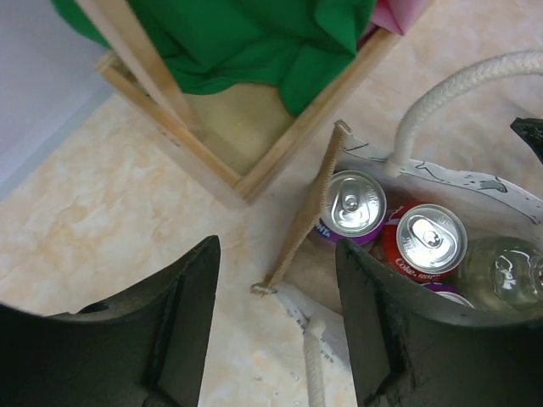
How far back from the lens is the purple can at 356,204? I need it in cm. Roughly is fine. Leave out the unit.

26

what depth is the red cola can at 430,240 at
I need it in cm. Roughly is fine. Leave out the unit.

25

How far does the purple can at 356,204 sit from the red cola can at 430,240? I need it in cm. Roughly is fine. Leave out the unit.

6

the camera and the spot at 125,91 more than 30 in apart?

no

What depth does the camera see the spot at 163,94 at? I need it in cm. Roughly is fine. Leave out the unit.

28

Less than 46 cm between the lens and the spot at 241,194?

yes

